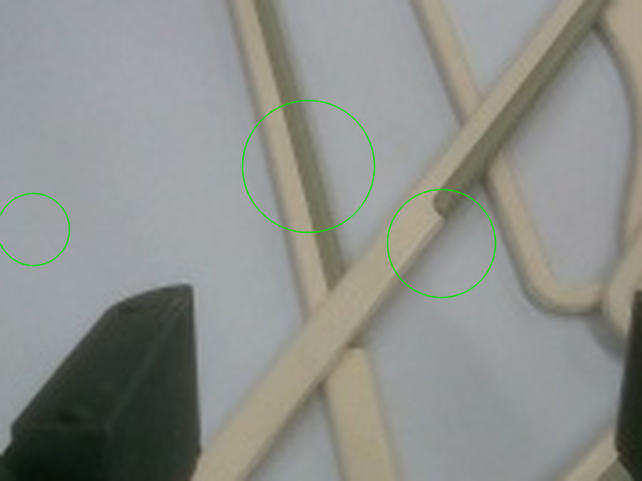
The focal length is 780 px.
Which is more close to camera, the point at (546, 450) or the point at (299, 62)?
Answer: the point at (546, 450)
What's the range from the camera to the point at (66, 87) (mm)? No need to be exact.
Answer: about 244mm
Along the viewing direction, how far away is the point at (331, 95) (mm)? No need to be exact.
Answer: about 238mm
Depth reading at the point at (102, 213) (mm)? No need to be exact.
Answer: about 223mm
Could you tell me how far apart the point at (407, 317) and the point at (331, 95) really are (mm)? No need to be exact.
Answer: about 75mm
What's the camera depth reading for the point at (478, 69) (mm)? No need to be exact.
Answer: about 239mm
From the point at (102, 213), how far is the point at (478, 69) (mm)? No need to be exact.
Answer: about 119mm
